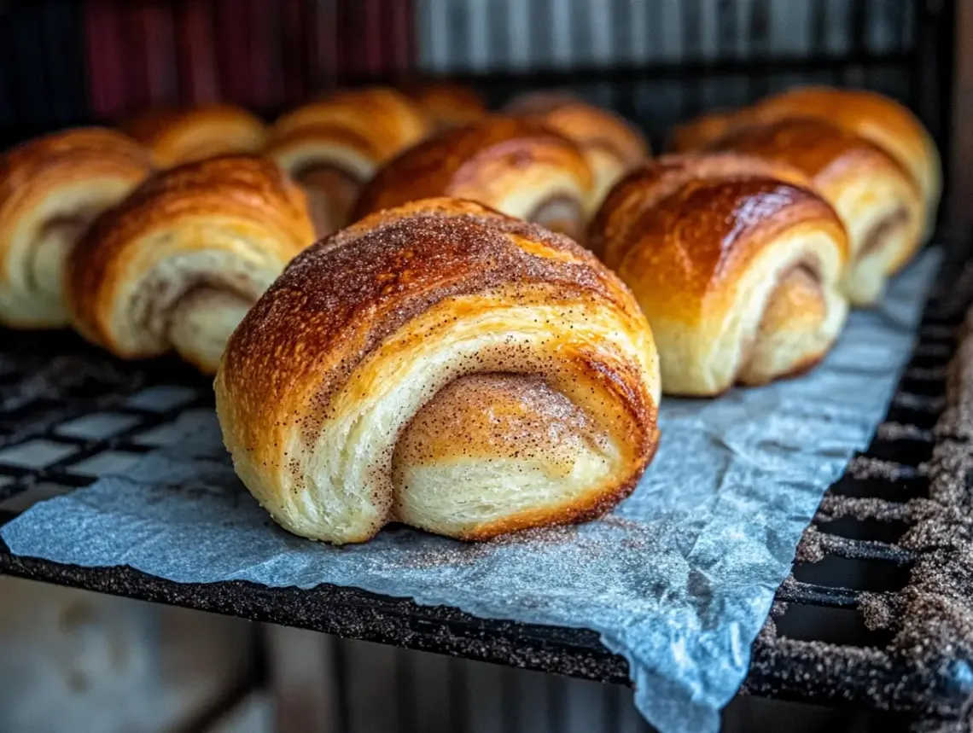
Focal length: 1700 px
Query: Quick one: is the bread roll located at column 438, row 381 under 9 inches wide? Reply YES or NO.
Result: YES.
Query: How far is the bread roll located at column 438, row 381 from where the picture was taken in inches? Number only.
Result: 14.3
